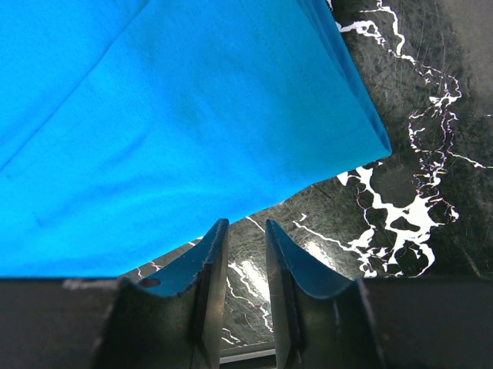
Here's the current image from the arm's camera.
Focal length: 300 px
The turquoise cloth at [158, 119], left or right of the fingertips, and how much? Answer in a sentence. Measured sideways from the fingers, the position of the turquoise cloth at [158, 119] is 50 millimetres left.
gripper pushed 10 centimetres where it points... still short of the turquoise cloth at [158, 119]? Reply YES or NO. NO.
